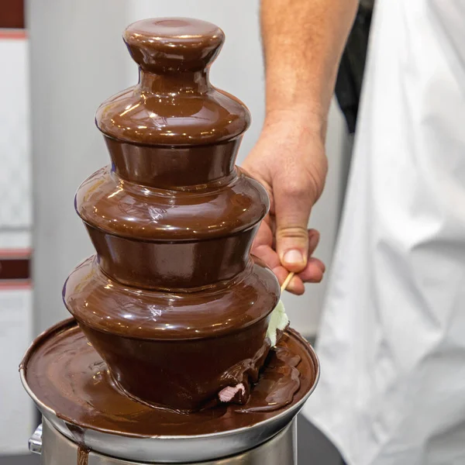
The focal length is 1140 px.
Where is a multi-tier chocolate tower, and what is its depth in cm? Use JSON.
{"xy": [170, 282], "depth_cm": 100.4}
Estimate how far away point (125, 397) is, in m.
1.036
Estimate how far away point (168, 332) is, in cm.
98.7
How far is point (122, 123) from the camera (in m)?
0.986
